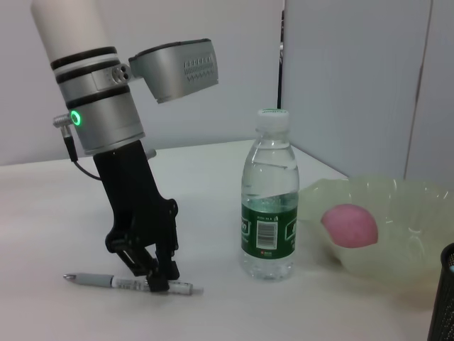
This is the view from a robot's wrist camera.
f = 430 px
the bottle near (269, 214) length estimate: 0.182 metres
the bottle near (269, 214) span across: 0.058 metres
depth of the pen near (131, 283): 0.448 metres
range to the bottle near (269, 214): 0.432 metres
